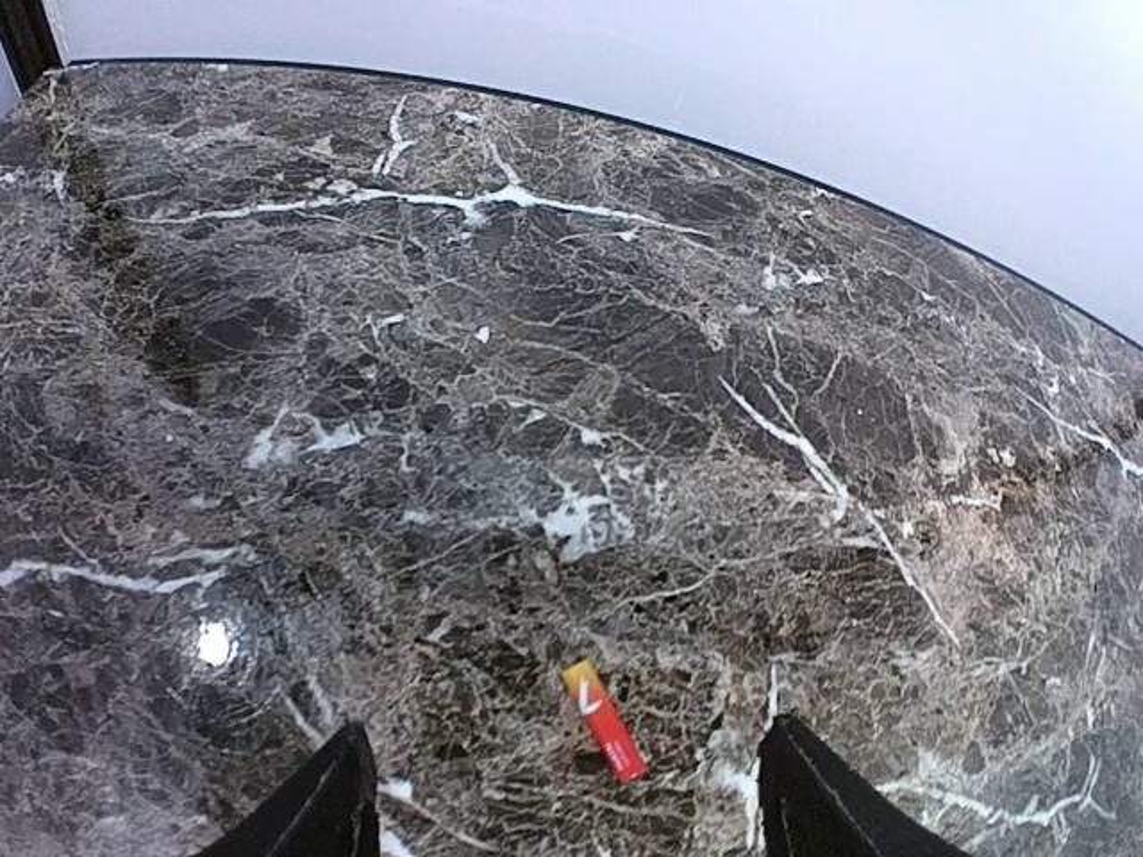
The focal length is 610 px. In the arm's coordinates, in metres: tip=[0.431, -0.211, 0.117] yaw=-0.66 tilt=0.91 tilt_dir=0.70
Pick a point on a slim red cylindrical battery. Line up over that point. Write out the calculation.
Slim red cylindrical battery: pixel (581, 679)
Spot straight below the gripper: (489, 737)
Error right in the image ≈ 0.029 m
Error up in the image ≈ 0.020 m
Image right, in the arm's axes = (cos(yaw), sin(yaw)) = (cos(-0.66), sin(-0.66)) = (0.790, -0.613)
Image up, in the arm's axes = (-sin(yaw), cos(yaw)) = (0.613, 0.790)
Move = error right · image right + error up · image up = 0.029 · (0.790, -0.613) + 0.020 · (0.613, 0.790) = (0.035, -0.002) m
Goal = tip + move = (0.431, -0.211) + (0.035, -0.002) = (0.466, -0.213) m
Length of the move = √(0.035² + (-0.002)²) = 0.035 m
Lined up to begin with (within 0.02 m)? 0.035 ≥ 0.02, so no
